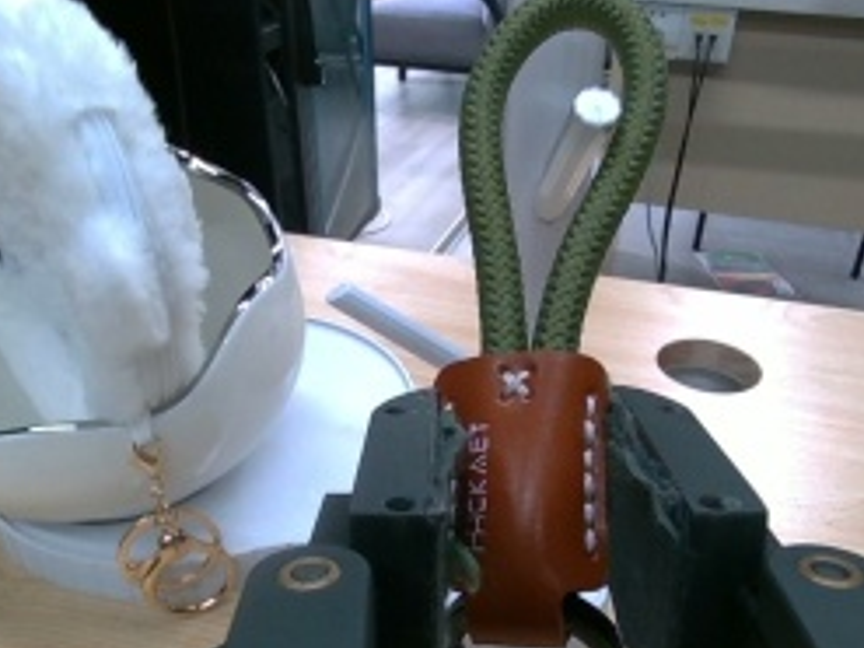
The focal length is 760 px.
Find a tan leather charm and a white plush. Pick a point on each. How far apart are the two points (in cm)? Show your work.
Tan leather charm: pixel (529, 397), depth ≈ 9.4 cm
White plush: pixel (50, 180), depth ≈ 17.1 cm
Offset in the image plane ≈ 11.4 cm
Depth offset = 17.1 - 9.4 = 7.7 cm
Straight-line distance = √(offset in the image plane² + depth offset²) = √(11.4² + 7.7²) = 13.8 cm
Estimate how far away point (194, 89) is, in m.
1.291
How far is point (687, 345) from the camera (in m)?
0.391
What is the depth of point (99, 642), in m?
0.231
